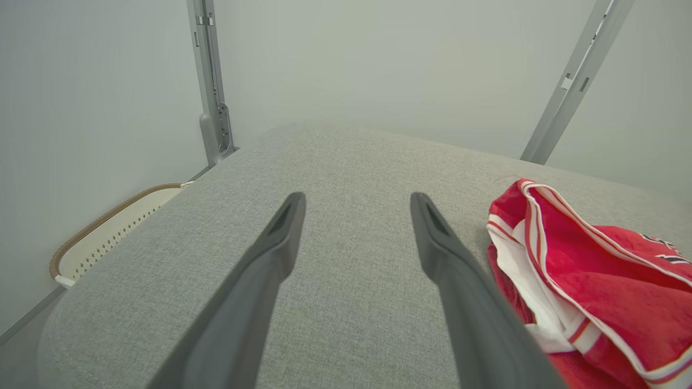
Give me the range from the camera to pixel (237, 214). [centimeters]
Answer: 27.9
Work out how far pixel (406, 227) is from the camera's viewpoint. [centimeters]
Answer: 27.9
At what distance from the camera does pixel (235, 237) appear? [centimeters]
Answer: 25.5
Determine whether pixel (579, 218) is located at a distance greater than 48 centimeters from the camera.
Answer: no
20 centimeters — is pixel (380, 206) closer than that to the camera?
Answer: no
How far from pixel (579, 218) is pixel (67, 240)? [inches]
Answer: 29.1
